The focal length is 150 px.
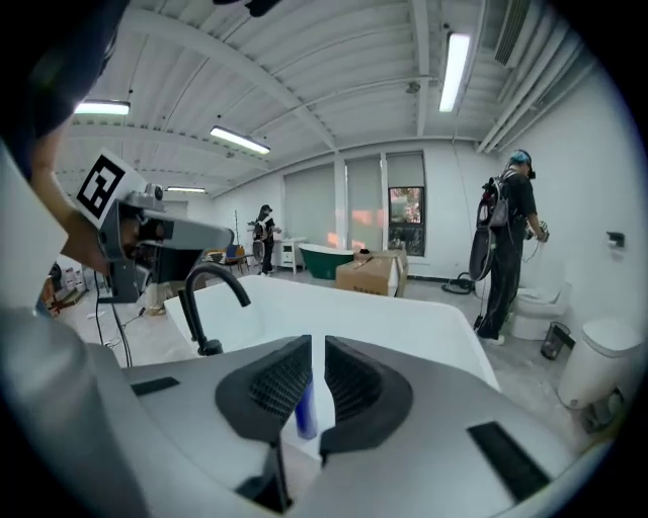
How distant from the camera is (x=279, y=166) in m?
3.425

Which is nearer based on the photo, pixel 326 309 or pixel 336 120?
pixel 326 309

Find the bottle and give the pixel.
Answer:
[306, 410]

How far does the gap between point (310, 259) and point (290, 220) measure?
1565mm

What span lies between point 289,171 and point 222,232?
4.194m

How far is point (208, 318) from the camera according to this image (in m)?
0.838

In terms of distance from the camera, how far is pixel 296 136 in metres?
2.490

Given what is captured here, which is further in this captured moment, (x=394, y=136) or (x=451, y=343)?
(x=394, y=136)

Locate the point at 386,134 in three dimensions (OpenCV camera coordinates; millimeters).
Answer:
(1213, -2399, 2240)

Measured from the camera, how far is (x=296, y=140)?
2641 mm

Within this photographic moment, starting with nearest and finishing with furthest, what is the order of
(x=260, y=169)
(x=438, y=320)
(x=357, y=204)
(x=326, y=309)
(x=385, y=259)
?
1. (x=438, y=320)
2. (x=326, y=309)
3. (x=385, y=259)
4. (x=357, y=204)
5. (x=260, y=169)

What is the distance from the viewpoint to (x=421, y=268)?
8.837 ft

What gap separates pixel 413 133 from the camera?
2.017 meters

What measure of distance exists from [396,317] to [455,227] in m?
2.744

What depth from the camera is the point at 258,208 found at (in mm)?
4235

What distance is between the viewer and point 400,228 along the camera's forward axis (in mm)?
2904

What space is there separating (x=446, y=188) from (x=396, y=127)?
144.1 cm

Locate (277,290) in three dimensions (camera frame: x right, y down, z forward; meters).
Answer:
(-0.314, 0.210, 1.067)
